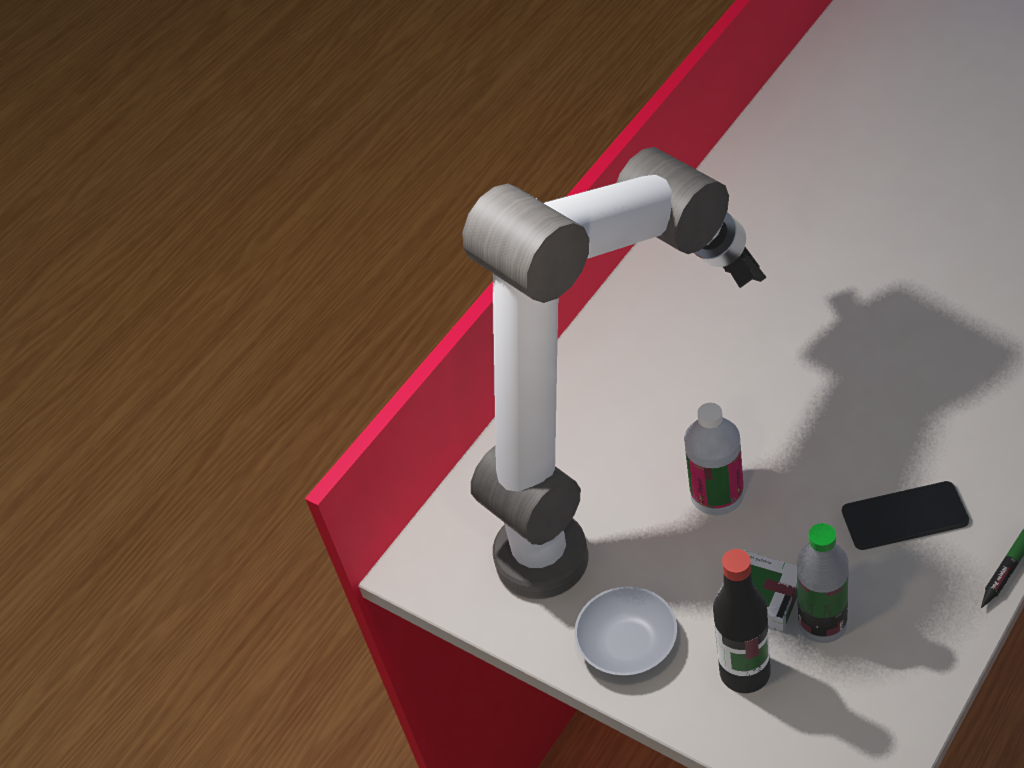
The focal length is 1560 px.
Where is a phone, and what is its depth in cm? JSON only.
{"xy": [905, 515], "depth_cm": 193.8}
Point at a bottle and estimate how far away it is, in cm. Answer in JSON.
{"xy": [714, 462], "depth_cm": 190.8}
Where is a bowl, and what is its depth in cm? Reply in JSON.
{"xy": [625, 630], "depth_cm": 189.6}
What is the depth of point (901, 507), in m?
1.95
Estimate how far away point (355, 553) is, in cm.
197.2
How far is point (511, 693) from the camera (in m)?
2.53
